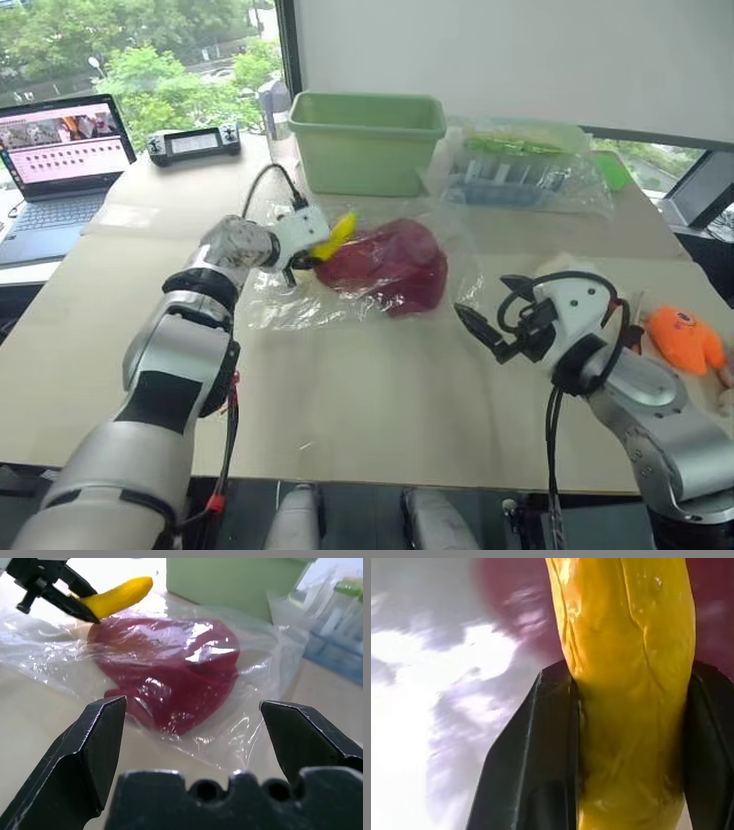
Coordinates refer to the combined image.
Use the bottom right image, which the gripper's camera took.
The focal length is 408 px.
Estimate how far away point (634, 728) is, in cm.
7.3
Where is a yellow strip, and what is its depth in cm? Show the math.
Location: (623, 608)
Endpoints: (558, 636), (694, 610)
Size in the image = sqrt((694 - 558)**2 + (636 - 610)**2) = 138 px
Actual size ~ 2.5 cm
Depth = focal length * actual size / size in the image = 408 * 2.5 / 138 = 7.4 cm
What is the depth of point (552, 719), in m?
0.069
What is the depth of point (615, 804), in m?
0.079
